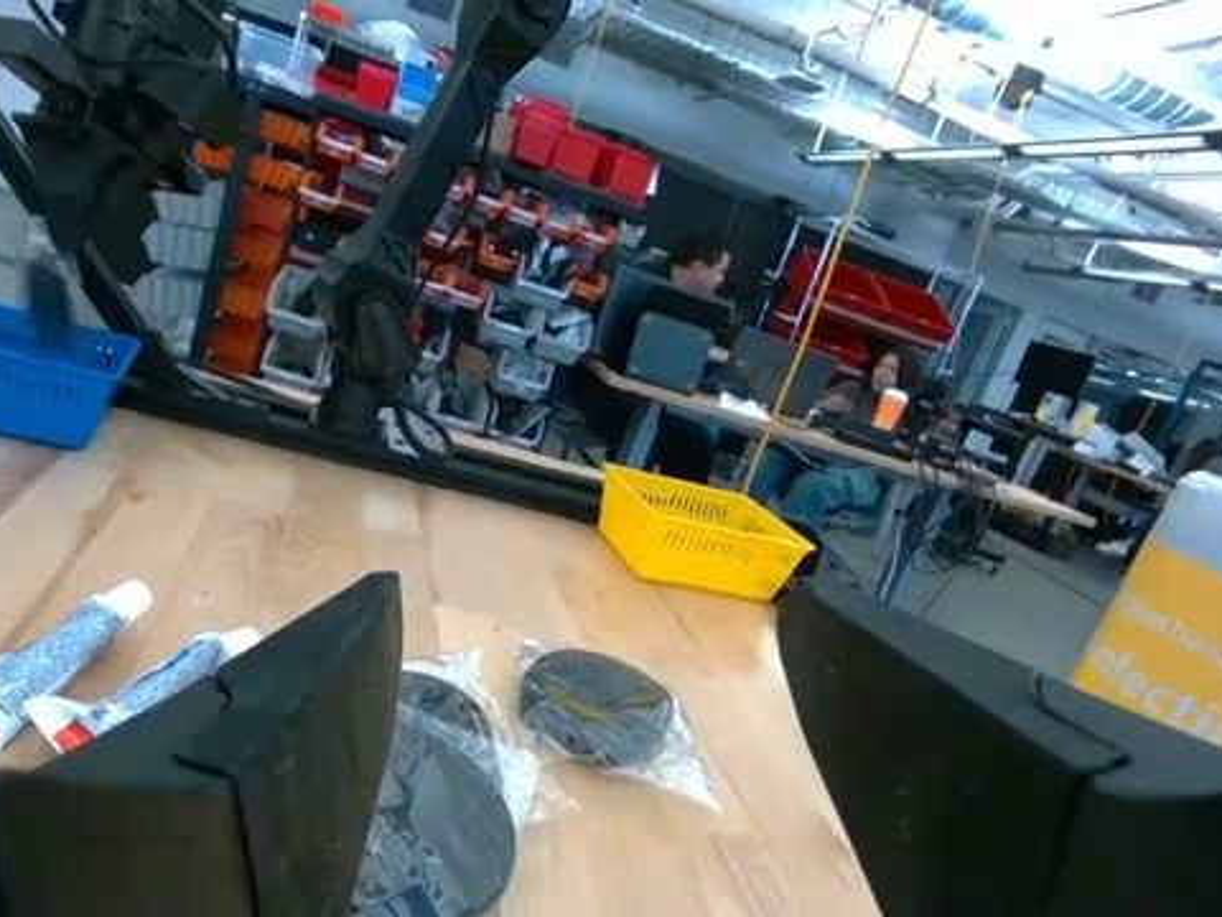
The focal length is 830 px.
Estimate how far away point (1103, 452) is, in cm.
393.5
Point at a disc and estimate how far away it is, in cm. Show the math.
Location: (596, 704)
Edges: (520, 683), (667, 733)
Size in pixels = √((667 - 520)² + (733 - 683)²) = 155 px
Physical size ≈ 7.8 cm
Depth = focal length · physical size / size in pixels = 830 · 7.8 / 155 = 41.8 cm
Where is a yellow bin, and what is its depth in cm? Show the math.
Location: (693, 536)
Edges: (601, 515), (797, 560)
Size in pixels = √((797 - 601)² + (560 - 515)²) = 201 px
Physical size ≈ 16.0 cm
Depth = focal length · physical size / size in pixels = 830 · 16.0 / 201 = 66.1 cm
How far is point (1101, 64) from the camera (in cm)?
342.0
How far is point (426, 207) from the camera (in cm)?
64.2
